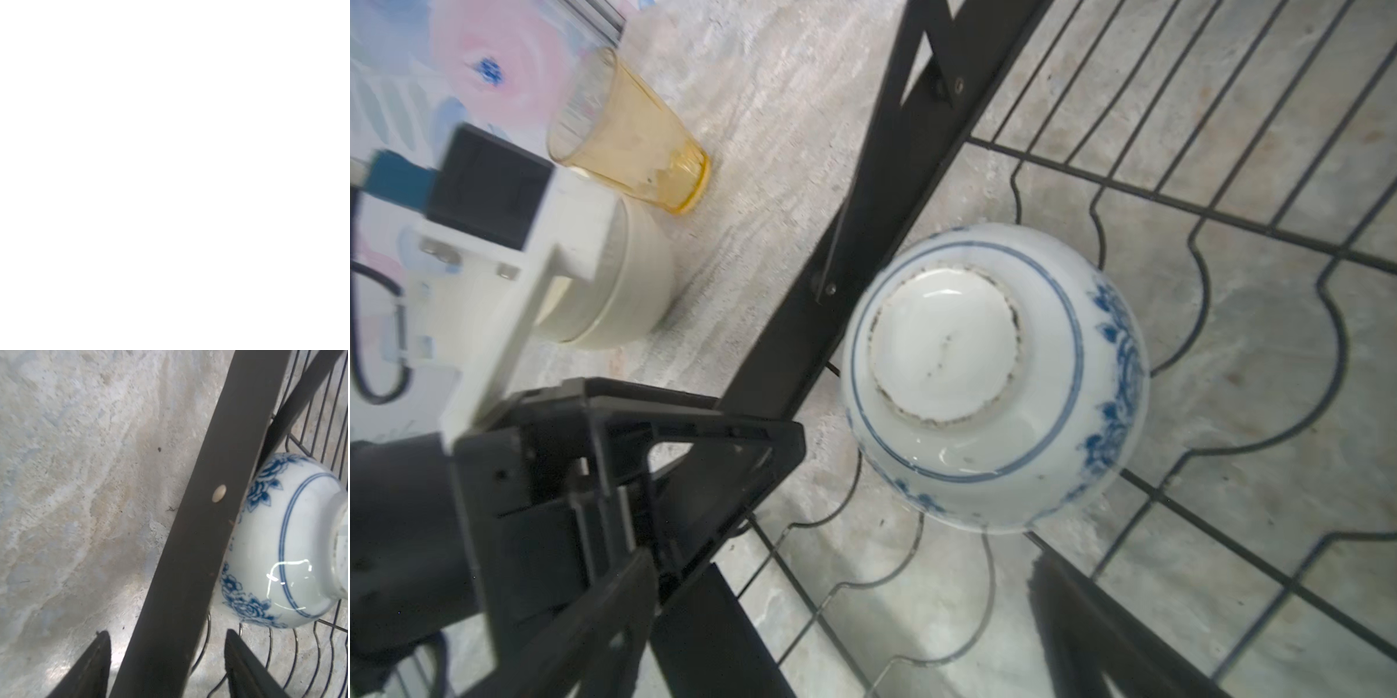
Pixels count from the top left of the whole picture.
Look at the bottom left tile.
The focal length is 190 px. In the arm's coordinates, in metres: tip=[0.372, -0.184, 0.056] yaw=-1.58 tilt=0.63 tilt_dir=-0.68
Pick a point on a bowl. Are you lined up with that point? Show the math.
Bowl: at (294, 543)
Spot straight below the gripper: (138, 608)
Error right in the picture: about 0.051 m
Error up in the picture: about 0.044 m
Picture right, in the arm's axes = (cos(yaw), sin(yaw)) = (cos(-1.58), sin(-1.58)) = (-0.009, -1.000)
Picture up, in the arm's axes = (-sin(yaw), cos(yaw)) = (1.000, -0.009)
Move = error right * picture right + error up * picture up = 0.051 * (-0.009, -1.000) + 0.044 * (1.000, -0.009) = (0.044, -0.051) m
Target = tip + move = (0.372, -0.184) + (0.044, -0.051) = (0.416, -0.235) m
Distance to move = sqrt(0.044^2 + (-0.051)^2) = 0.067 m
Lined up (within 0.02 m)? 0.067 >= 0.02, so no
